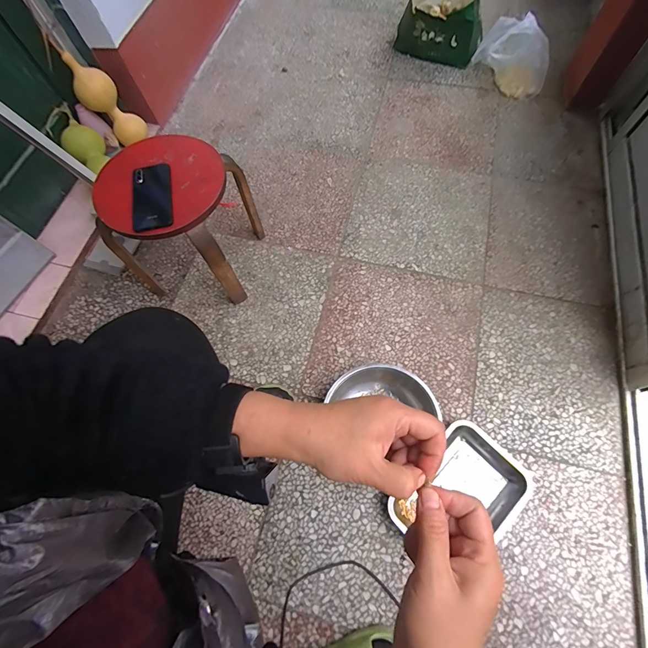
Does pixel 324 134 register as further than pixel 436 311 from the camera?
Yes

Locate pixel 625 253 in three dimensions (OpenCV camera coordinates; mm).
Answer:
(784, -184, 874)

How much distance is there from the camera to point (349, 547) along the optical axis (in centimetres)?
69.1

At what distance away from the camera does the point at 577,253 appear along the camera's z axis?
926 millimetres

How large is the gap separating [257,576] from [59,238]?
3.344 feet

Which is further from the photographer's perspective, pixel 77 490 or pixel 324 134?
pixel 324 134

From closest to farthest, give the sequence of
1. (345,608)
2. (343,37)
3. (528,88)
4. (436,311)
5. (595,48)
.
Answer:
(345,608) < (436,311) < (595,48) < (528,88) < (343,37)

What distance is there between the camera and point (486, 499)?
0.696 metres

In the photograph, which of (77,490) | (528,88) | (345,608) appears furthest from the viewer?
(528,88)

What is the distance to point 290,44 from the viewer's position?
1405 mm

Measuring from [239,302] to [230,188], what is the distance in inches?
15.76

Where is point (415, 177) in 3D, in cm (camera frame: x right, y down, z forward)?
(29.0, -46.3, 106.2)

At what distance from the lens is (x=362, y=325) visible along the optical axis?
0.868 m

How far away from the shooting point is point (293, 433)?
0.254 meters

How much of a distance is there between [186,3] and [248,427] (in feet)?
5.218

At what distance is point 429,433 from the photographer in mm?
257

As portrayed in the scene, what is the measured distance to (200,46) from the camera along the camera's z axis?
1.322 meters

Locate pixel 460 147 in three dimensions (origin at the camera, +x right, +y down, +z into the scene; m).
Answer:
(0.455, -0.588, 1.121)

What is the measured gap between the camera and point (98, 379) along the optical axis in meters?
0.261

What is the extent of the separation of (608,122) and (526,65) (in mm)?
328

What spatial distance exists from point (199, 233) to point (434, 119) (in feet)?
3.219

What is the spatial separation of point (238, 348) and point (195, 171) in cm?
41.4

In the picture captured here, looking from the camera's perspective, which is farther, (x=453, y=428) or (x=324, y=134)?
(x=324, y=134)
